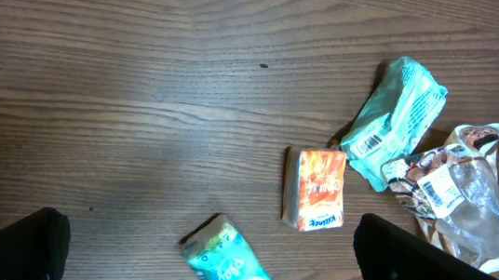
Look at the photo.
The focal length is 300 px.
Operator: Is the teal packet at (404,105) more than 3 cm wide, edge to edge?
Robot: yes
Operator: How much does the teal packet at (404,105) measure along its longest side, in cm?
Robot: Roughly 12.2 cm at its longest.
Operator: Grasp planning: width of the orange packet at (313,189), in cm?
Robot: 5.4 cm or so.
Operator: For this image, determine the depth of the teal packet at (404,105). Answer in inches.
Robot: Approximately 11.5 in.
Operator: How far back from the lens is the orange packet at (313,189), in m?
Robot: I'd estimate 0.278 m.
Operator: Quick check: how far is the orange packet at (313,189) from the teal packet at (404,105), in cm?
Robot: About 12.3 cm, straight-line.
